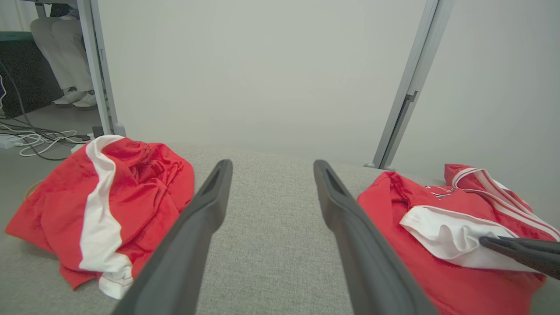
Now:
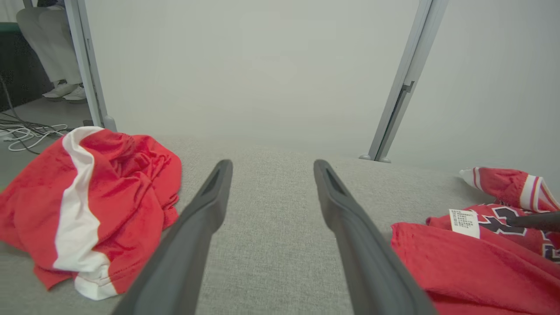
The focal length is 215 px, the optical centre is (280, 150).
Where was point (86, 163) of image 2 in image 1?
[107, 169]
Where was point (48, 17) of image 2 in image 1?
[61, 27]
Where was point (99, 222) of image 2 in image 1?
[120, 226]
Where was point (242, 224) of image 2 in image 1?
[253, 229]
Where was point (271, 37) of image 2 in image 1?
[277, 48]
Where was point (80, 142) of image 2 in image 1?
[102, 150]
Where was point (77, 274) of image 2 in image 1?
[101, 274]
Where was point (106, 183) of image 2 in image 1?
[125, 188]
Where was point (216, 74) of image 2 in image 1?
[224, 83]
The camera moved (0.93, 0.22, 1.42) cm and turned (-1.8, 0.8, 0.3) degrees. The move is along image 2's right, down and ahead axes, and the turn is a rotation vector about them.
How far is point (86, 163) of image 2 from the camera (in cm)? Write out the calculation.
Match in image 1: (107, 169)
Lens distortion: too large to triangulate
Estimated depth: about 23.2 cm
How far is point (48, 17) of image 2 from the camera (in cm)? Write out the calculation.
Match in image 1: (61, 27)
Lens distortion: too large to triangulate
Estimated depth: about 112.3 cm
